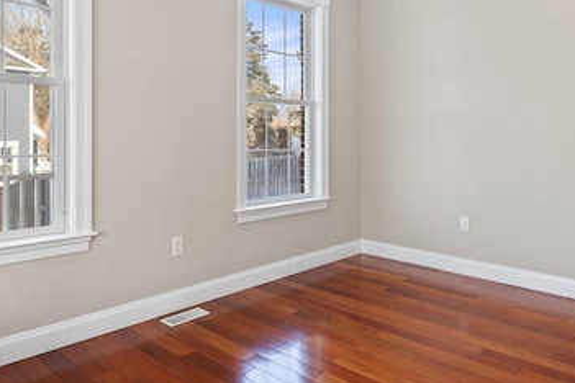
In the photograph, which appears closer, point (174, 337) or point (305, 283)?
point (174, 337)

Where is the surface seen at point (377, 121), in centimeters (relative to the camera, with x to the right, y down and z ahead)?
(87, -67, 438)

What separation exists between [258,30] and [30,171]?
76.9 inches

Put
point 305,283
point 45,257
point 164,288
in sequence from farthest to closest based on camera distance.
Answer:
point 305,283 → point 164,288 → point 45,257

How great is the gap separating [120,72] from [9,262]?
116 centimetres

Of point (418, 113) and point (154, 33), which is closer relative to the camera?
point (154, 33)

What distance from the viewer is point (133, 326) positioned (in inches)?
118

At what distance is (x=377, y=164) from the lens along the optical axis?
14.6 ft

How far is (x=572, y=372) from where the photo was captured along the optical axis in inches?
91.4

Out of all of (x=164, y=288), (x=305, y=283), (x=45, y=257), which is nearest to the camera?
(x=45, y=257)

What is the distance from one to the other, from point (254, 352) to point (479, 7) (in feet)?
9.98

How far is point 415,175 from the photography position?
4.15 meters

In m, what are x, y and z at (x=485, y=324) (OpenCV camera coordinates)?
(1.23, 0.81, 2.91)

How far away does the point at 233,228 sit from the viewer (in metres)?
3.52

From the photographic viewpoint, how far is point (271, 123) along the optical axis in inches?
153

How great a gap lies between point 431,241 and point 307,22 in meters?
2.24

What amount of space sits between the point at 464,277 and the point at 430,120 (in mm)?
1342

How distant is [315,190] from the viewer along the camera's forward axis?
4.26 meters

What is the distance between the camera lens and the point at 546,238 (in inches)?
134

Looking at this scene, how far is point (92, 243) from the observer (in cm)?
281

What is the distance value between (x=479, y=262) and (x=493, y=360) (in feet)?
4.77

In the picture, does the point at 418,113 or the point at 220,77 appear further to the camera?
the point at 418,113

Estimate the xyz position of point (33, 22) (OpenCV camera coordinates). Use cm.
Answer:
(-137, -93, 258)
